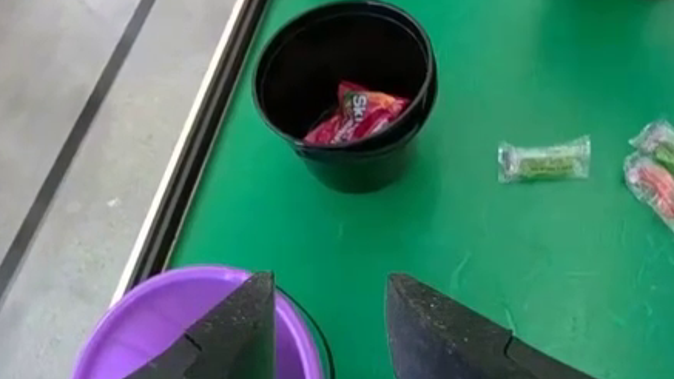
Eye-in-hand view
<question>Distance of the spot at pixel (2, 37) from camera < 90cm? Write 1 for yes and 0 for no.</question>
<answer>0</answer>
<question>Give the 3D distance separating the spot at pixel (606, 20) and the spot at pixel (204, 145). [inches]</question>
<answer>approx. 16.5in</answer>
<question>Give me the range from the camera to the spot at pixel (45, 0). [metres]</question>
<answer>approx. 2.163m</answer>
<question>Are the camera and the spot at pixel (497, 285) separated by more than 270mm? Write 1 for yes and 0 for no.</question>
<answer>1</answer>
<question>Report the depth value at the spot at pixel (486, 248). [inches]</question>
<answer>approx. 17.0in</answer>
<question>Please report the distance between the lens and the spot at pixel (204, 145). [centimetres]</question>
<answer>approx. 53.2cm</answer>
